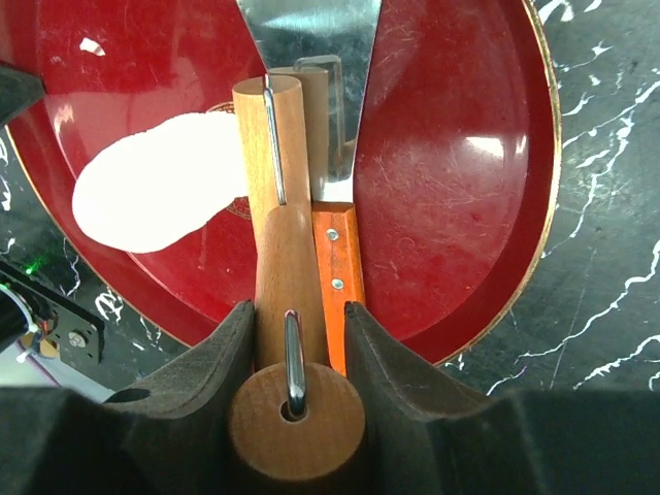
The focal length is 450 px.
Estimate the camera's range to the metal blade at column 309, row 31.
196 millimeters.
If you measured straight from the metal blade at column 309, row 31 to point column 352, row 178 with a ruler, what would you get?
71 millimeters.
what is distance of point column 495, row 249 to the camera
224 millimeters.
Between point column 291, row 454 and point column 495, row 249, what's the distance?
170 millimeters.
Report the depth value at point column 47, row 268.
385 millimeters.
